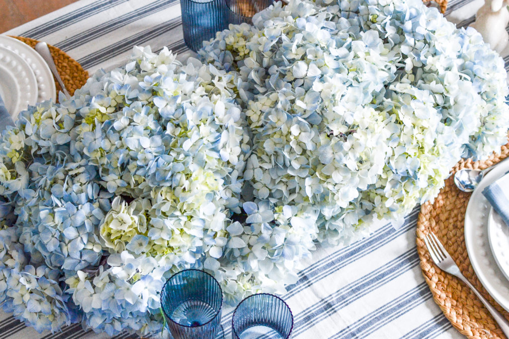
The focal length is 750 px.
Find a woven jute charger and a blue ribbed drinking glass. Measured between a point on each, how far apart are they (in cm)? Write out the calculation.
Woven jute charger: at (63, 67), depth ≈ 127.4 cm
Blue ribbed drinking glass: at (262, 318), depth ≈ 107.8 cm
Gap in the image plane ≈ 51.6 cm
Depth gap = 127.4 − 107.8 = 19.6 cm
Straight-line distance = √(gap in the image plane² + depth gap²) = √(51.6² + 19.6²) = 55.2 cm
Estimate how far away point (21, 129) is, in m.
1.04
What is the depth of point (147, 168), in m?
0.98
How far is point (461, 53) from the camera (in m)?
1.10
